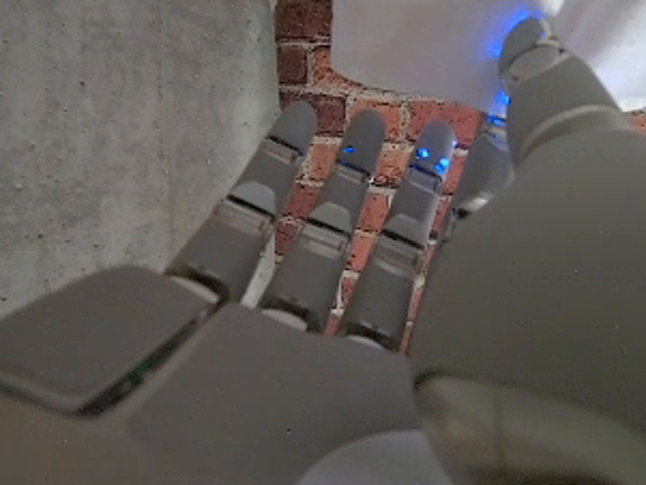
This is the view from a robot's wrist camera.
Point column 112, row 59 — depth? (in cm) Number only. 61.7
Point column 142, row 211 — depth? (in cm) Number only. 69.1
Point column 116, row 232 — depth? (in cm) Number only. 66.0
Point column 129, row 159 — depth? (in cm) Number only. 66.2
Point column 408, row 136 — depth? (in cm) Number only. 71.7
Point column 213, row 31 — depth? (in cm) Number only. 76.7
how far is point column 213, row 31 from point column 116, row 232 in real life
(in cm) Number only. 32.3
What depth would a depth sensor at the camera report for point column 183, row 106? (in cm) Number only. 73.2
